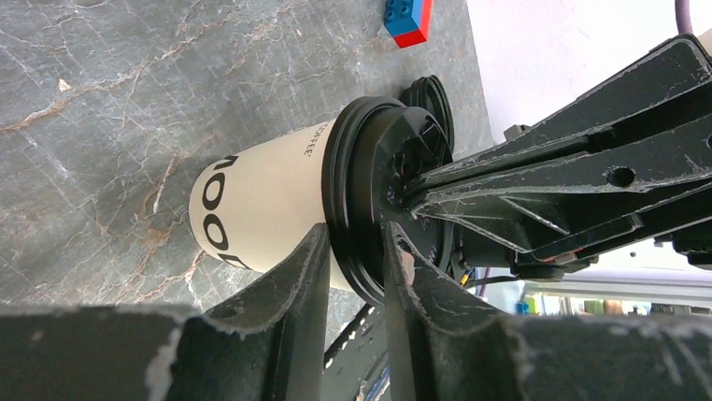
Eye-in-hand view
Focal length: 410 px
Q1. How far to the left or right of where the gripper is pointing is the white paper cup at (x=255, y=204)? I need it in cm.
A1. left 4.3

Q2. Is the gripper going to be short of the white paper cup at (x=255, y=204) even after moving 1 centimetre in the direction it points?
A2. yep

